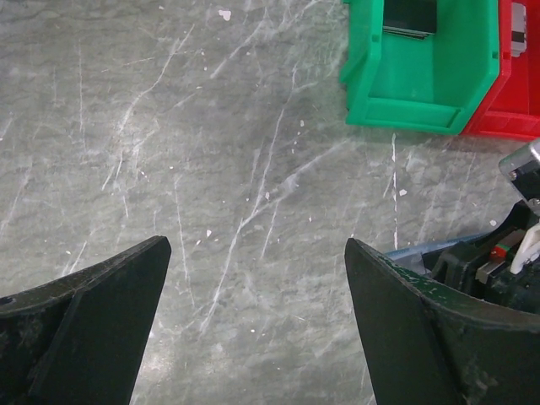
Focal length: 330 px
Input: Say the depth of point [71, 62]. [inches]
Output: 12.2 inches
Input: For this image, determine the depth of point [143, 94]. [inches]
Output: 12.5 inches
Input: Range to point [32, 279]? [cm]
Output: 29.0 centimetres
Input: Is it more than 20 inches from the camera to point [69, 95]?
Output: No
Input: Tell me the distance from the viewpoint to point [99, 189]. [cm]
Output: 30.4 centimetres
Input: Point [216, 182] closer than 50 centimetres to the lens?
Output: Yes
